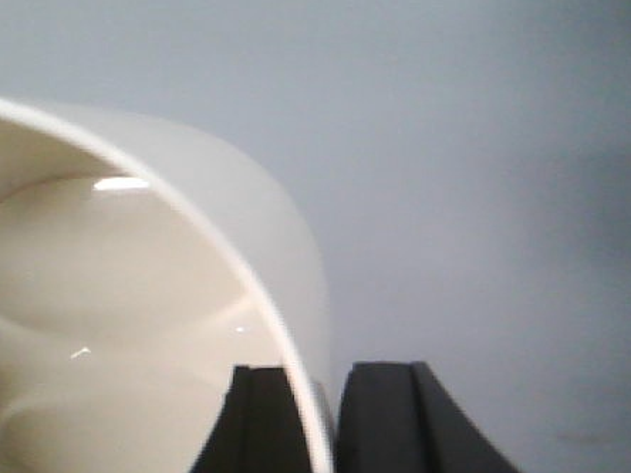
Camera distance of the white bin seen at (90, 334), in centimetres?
about 17.5 cm

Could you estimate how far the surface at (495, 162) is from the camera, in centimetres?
about 128.2 cm

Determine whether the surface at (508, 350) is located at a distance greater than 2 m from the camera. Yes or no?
no

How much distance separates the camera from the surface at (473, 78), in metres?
about 1.326 m

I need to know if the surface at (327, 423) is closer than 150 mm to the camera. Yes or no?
yes

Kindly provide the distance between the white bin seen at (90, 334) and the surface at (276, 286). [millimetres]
about 89 mm

